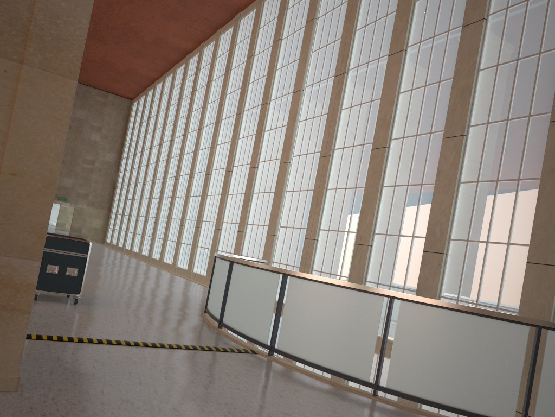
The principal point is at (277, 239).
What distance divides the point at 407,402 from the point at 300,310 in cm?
687

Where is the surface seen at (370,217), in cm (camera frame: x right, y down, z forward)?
(327, -79, 1687)

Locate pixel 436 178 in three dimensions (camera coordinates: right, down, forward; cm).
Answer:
(483, -187, 1460)

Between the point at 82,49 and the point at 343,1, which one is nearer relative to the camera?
the point at 82,49

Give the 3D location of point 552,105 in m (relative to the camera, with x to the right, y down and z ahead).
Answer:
(6.85, -3.36, 11.97)

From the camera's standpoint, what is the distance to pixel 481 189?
1330 centimetres

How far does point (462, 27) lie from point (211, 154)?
63.9ft

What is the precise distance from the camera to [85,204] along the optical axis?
5600 cm

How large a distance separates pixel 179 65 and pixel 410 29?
29.7 metres

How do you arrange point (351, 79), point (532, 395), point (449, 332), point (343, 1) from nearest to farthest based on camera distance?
point (449, 332), point (532, 395), point (351, 79), point (343, 1)

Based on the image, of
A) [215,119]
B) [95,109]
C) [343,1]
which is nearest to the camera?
[343,1]

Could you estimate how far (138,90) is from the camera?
53.3m

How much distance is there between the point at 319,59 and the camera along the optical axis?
22.1 meters

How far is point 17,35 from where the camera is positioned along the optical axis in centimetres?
513

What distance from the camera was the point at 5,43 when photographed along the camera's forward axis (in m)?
5.08

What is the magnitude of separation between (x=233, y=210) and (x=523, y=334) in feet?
70.0

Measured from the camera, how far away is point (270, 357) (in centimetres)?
941

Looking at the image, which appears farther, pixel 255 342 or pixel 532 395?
pixel 532 395

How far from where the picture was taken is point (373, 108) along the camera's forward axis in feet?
59.2

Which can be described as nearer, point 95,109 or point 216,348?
point 216,348

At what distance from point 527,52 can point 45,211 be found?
12796mm

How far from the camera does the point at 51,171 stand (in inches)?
210

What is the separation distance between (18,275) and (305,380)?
4822 millimetres
